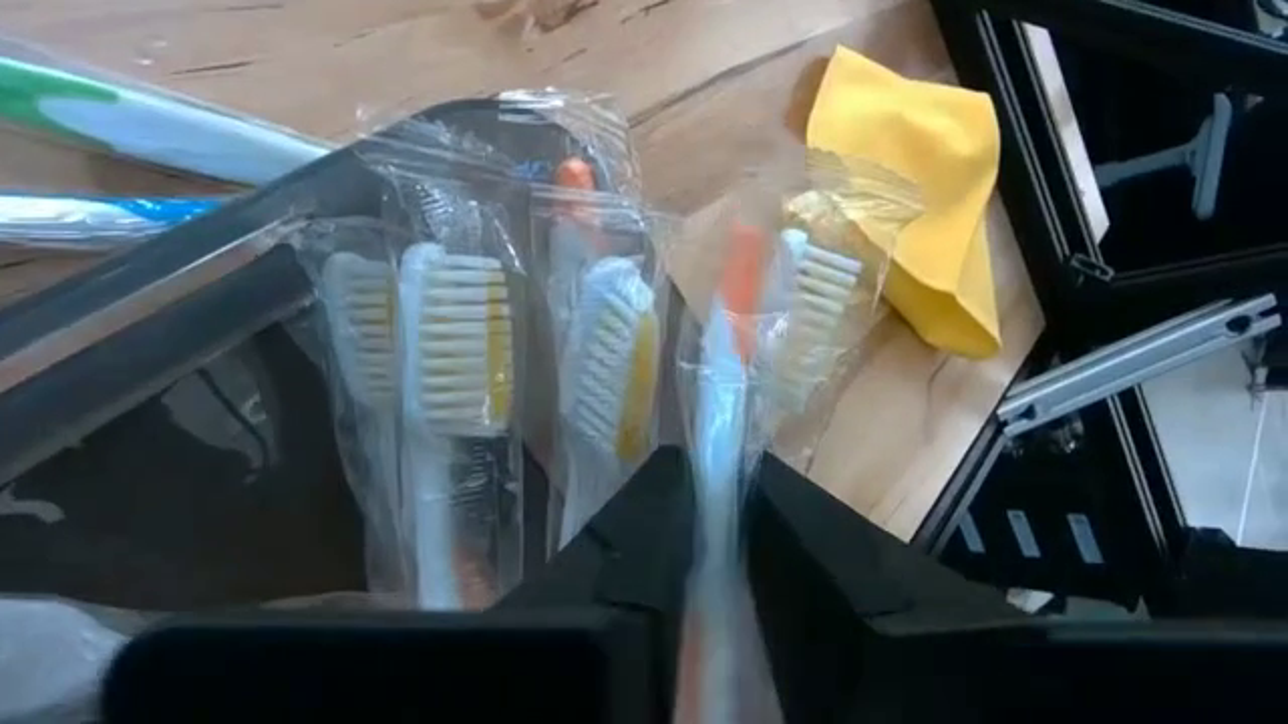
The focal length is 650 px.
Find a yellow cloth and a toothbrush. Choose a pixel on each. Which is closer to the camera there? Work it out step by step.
Yellow cloth: pixel (896, 121), depth ≈ 29.3 cm
Toothbrush: pixel (153, 127), depth ≈ 13.8 cm
Comparison: 13.8 < 29.3
Closer to the camera: toothbrush
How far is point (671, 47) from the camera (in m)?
0.248
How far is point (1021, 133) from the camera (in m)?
0.409
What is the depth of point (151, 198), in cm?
14.1
